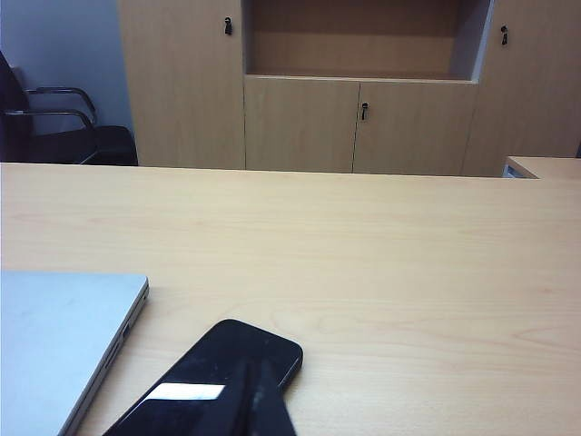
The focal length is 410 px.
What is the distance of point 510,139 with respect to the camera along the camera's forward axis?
6.127 ft

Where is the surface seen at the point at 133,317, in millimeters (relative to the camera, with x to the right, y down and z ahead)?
(-139, 86, 355)

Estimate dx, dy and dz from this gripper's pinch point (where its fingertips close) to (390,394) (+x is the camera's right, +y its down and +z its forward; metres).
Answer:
(0.077, 0.091, 0.202)

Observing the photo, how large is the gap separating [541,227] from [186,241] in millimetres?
463

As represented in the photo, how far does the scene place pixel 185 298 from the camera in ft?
1.296

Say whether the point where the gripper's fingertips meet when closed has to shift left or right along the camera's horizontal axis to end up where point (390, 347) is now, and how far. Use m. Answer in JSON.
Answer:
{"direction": "right", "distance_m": 0.087}

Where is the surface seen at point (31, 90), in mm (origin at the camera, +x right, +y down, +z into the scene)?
(-1411, -673, 2209)

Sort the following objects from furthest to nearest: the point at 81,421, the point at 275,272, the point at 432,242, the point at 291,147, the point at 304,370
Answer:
the point at 291,147, the point at 432,242, the point at 275,272, the point at 304,370, the point at 81,421

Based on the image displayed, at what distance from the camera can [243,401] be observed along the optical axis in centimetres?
8.3

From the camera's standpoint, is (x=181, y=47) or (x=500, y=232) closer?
(x=500, y=232)

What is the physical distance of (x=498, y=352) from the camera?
0.340 m

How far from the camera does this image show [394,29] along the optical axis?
81.73 inches

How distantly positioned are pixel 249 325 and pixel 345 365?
84 millimetres

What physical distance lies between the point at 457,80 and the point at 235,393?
6.567 feet

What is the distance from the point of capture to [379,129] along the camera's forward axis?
1.858 m

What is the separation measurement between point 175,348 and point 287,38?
80.14 inches

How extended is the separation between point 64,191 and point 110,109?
6.227 ft

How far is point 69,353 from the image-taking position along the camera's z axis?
0.983 ft

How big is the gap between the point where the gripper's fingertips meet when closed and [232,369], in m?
0.219

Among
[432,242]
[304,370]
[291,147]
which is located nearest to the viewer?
[304,370]

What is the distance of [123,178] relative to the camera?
0.686 meters

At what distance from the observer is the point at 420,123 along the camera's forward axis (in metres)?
1.842

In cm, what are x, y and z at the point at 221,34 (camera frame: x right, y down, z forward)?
(-30.3, -75.0, 170.3)

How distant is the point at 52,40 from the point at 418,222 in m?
2.344

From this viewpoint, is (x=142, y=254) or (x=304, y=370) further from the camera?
(x=142, y=254)

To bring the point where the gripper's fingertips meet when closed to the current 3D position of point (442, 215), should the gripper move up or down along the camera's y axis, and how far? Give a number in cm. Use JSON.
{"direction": "up", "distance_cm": 3.8}

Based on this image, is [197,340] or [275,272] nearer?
[197,340]
